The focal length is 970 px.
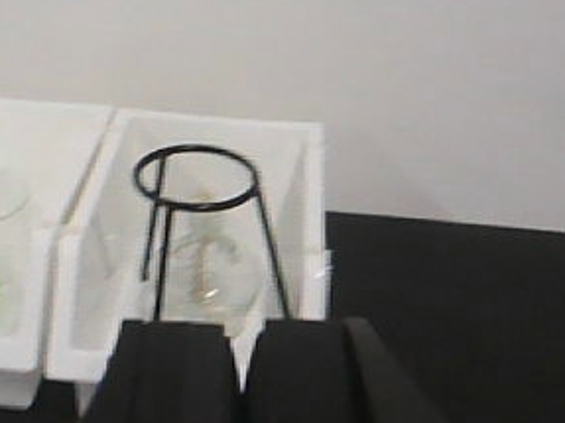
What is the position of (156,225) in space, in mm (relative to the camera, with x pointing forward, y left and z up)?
(659, 84, -10)

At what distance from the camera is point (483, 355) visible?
68.6 cm

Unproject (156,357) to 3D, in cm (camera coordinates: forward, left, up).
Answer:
(10.6, 1.3, -1.6)

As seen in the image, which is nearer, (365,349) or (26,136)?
(365,349)

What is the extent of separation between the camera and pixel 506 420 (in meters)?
0.634

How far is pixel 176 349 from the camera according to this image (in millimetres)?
107

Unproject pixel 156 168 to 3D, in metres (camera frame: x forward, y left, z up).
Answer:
(0.651, 0.084, 0.029)

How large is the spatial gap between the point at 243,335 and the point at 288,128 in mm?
168

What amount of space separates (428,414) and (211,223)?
52.8 centimetres

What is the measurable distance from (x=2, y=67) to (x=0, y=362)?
0.310 meters

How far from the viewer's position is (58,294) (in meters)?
0.561

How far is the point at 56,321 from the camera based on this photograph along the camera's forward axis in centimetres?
55.9

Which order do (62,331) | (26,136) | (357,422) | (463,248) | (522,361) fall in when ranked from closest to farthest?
1. (357,422)
2. (62,331)
3. (522,361)
4. (26,136)
5. (463,248)

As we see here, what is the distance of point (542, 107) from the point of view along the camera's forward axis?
0.773 meters

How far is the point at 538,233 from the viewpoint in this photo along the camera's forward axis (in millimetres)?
823

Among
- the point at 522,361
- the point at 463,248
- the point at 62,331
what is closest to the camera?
the point at 62,331

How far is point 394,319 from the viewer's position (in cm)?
71.0

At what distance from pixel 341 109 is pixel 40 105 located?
23.7 centimetres

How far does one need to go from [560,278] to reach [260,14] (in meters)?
0.307

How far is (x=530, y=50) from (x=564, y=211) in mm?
149

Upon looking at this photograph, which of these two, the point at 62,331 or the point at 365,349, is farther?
the point at 62,331

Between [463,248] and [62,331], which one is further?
[463,248]

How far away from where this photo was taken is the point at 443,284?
75.2 centimetres
